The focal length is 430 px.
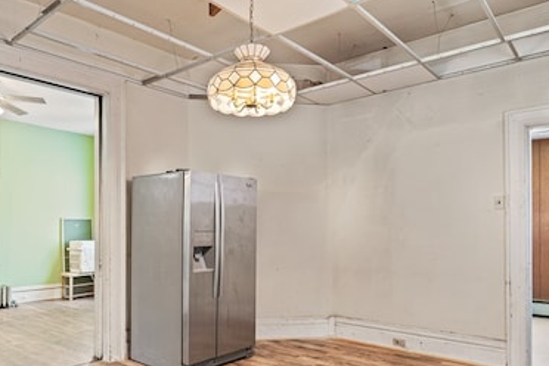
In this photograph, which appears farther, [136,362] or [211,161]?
[211,161]

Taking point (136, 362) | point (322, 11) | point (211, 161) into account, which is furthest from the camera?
point (211, 161)

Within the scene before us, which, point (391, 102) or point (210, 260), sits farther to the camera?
point (391, 102)

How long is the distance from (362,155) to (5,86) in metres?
4.53

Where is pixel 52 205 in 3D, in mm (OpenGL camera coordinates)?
(-4022, -420, -7311)

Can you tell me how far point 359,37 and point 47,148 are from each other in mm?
5657

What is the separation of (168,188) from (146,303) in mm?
1102

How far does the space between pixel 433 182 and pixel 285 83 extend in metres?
2.38

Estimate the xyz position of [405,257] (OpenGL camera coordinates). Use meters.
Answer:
(1.37, -0.82, -4.67)

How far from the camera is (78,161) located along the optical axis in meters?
7.83

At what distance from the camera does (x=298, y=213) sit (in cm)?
510

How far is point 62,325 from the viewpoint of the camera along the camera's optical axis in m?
5.19

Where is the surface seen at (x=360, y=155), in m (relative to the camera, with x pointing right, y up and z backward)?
(0.95, 0.28, -5.07)

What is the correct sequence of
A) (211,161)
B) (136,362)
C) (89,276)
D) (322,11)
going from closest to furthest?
(322,11), (136,362), (211,161), (89,276)

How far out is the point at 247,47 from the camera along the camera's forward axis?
3.00 metres

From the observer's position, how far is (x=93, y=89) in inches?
154

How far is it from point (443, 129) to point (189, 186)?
263 centimetres

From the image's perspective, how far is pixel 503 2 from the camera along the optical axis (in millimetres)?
4049

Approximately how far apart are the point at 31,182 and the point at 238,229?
193 inches

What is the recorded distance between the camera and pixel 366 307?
4.83m

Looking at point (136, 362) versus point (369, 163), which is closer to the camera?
point (136, 362)

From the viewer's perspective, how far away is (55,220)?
7339 mm

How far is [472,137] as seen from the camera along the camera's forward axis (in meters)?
4.41
